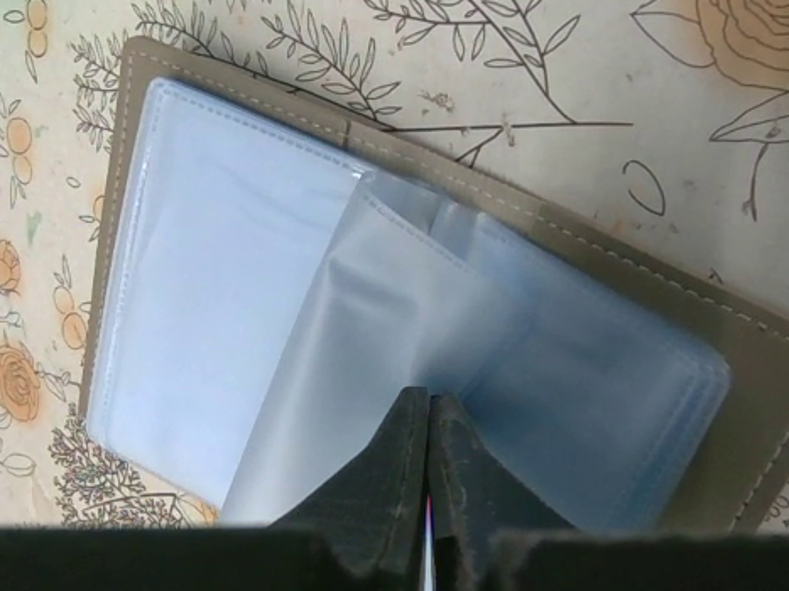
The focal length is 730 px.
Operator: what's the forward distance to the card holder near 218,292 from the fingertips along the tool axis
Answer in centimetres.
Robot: 2.9 cm
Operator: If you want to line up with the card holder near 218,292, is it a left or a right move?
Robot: left
